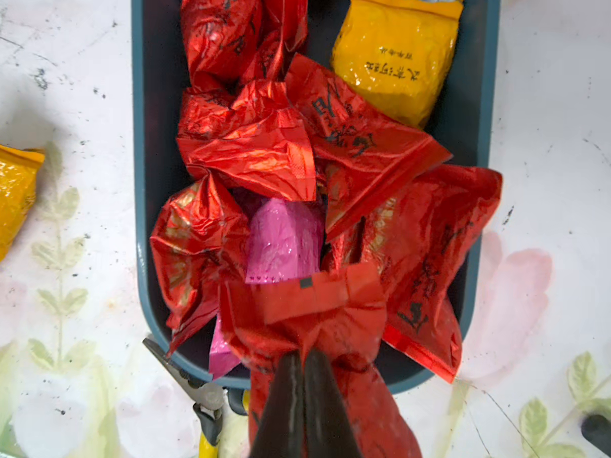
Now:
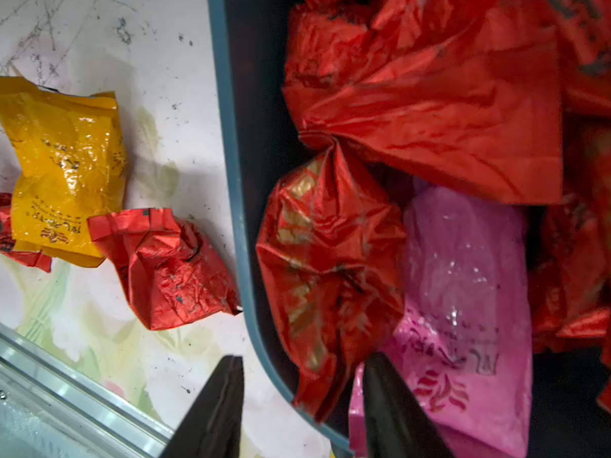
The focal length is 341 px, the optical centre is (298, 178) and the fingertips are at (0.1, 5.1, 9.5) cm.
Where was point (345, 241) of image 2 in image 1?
[211, 237]
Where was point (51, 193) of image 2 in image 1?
out of view
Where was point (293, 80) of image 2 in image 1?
[183, 134]
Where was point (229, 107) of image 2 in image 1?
[140, 144]
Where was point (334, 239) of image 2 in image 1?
[204, 235]
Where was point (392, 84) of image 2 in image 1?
[238, 140]
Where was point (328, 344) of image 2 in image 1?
[194, 286]
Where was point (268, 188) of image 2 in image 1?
[161, 201]
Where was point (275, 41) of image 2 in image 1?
[173, 108]
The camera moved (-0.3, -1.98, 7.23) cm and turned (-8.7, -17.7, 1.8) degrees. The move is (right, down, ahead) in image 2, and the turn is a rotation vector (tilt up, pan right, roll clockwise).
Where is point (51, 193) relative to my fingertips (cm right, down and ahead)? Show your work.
Same point in image 1: out of view, so can't triangulate
Depth by eye ≈ 19.2 cm
Right of the camera = (x − centre x) × depth ÷ focal length = (51 − 298) × 19.2 ÷ 341 = -13.9 cm
Down from the camera = (y − centre y) × depth ÷ focal length = (193 − 178) × 19.2 ÷ 341 = 0.8 cm
From the fingertips = (right, down, depth) − fingertips = (-13.9, 0.8, 19.2) − (0.1, 5.1, 9.5) = (-14.0, -4.3, 9.7) cm
Between the fingers? no
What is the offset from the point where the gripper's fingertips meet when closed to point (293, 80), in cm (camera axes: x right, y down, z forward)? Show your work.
Same point in image 1: (183, 134)
Lens distortion: small
Corrected for the turn = (183, 134) rotated by (8.7, 17.7, -1.8) degrees = (289, 85)
Shift in y = 85 − 80 = 5 px, too small to triangulate
Depth by eye ≈ 11.2 cm
Right of the camera ≈ -0.2 cm
Down from the camera ≈ -3.0 cm
From the fingertips = (right, down, depth) − fingertips = (-0.2, -3.0, 11.2) − (0.1, 5.1, 9.5) = (-0.3, -8.1, 1.7) cm
Between the fingers? no
